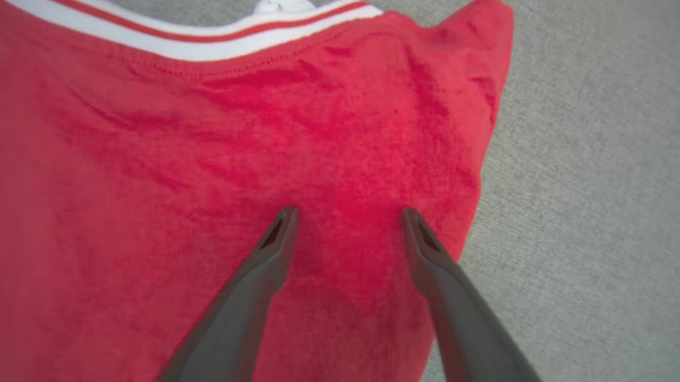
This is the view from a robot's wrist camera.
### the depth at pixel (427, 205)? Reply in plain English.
Looks like 10.7 cm.

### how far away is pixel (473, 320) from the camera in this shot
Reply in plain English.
I'd estimate 6.2 cm.

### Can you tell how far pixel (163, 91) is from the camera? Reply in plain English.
Maybe 10.3 cm.

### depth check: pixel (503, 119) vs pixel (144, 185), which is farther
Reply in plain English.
Pixel (503, 119), by depth.

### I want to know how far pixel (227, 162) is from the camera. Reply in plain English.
Estimated at 11.1 cm.

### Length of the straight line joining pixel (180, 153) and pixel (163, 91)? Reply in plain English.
Around 2.5 cm, point to point.

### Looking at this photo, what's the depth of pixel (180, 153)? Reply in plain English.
Pixel (180, 153) sits about 10.8 cm away.

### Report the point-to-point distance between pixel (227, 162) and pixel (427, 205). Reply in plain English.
It's about 8.6 cm.

